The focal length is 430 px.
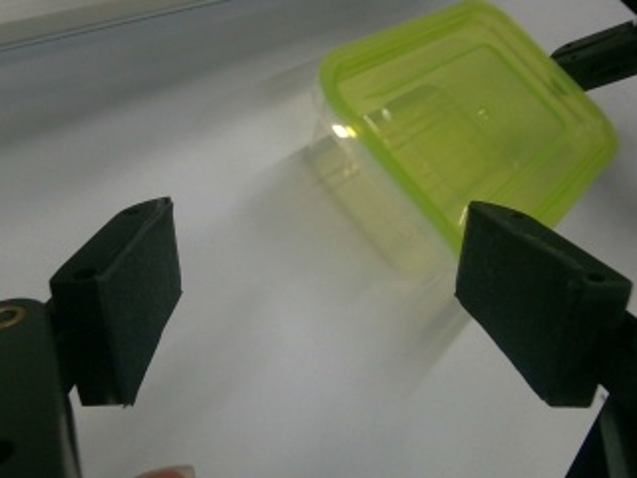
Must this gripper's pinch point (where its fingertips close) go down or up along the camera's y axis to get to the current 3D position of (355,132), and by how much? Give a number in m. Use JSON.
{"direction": "up", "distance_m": 0.036}

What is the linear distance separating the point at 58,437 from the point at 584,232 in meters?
0.293

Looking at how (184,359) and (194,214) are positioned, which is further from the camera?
(194,214)

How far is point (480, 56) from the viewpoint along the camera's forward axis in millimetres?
228

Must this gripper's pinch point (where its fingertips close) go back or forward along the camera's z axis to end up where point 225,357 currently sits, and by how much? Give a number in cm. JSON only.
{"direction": "forward", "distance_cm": 4.7}

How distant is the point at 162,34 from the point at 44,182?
0.099 meters

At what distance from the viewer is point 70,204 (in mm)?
156

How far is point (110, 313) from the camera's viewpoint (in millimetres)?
71

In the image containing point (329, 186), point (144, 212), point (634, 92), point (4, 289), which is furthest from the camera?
point (634, 92)

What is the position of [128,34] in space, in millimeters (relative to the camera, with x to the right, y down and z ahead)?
(-91, -97, 200)

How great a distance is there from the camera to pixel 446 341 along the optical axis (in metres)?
0.196

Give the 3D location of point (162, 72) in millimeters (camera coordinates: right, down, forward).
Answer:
(-74, -78, 199)

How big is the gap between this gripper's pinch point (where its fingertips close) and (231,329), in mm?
71

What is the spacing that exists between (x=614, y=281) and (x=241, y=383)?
11.8cm

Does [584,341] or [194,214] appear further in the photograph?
[194,214]

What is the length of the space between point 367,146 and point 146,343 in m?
0.110

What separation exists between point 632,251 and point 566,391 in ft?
0.816

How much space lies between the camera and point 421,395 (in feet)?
0.587

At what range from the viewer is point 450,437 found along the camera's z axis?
0.176m

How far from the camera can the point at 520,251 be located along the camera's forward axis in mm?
89

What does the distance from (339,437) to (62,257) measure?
11.8cm

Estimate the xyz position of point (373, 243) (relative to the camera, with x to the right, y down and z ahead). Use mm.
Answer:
(25, 2, 204)

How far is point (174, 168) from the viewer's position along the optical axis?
180 mm

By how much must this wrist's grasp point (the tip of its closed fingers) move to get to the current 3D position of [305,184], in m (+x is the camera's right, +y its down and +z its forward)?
(-0.004, -0.021, 0.096)

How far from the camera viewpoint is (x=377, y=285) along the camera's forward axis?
0.638 ft

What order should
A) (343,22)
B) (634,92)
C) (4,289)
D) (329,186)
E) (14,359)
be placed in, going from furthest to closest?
1. (634,92)
2. (343,22)
3. (329,186)
4. (4,289)
5. (14,359)
